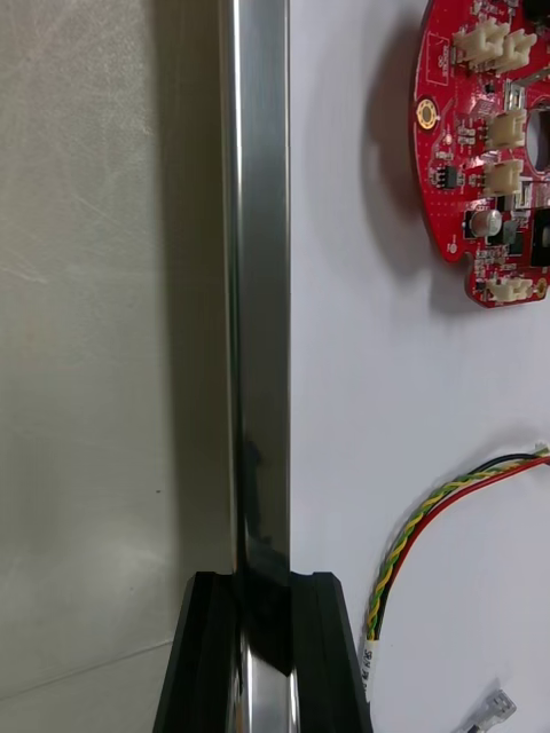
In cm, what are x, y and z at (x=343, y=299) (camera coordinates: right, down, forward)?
(2.0, -1.8, 11.9)

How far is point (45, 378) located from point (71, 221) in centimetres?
3.2

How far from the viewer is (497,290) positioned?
12.8 centimetres

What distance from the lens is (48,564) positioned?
100 millimetres

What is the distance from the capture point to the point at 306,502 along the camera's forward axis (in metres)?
0.13

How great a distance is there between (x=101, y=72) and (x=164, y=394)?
0.07 metres

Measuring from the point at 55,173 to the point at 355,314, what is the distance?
0.08 metres

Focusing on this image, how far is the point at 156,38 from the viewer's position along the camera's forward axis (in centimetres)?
8.8

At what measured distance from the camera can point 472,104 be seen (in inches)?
4.48

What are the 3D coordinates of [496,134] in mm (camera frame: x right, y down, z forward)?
(61, -61, 117)

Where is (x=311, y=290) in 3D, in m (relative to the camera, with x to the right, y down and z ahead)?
(0.012, -0.019, 0.115)

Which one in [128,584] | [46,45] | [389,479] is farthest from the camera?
[389,479]

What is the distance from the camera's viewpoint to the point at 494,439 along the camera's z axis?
0.15 m

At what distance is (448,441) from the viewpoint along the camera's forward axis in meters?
0.15

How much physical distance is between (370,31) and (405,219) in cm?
4.5

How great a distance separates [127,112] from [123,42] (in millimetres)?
12

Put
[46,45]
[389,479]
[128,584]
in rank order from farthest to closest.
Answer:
[389,479] > [128,584] > [46,45]

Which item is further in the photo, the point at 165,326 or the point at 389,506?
the point at 389,506

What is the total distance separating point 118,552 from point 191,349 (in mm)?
51

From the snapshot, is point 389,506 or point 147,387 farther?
point 389,506

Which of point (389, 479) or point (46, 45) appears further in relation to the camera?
point (389, 479)

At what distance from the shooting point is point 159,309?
9.9 centimetres

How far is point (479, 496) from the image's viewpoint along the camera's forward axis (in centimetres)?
15.8
